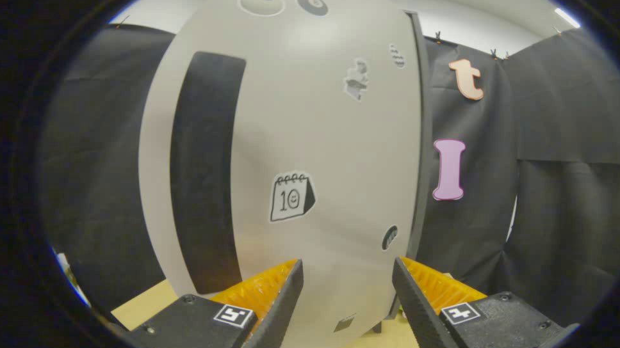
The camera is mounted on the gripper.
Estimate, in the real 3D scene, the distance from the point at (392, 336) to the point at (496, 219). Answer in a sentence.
My estimate is 0.850 metres.

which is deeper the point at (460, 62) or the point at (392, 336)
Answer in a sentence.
My answer is the point at (460, 62).

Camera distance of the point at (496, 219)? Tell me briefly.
0.721 metres from the camera.

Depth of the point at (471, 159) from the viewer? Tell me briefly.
Maybe 0.757 metres.

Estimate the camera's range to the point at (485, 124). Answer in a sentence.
The camera is 0.722 metres from the point at (485, 124).

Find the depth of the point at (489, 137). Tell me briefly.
Approximately 0.721 metres.

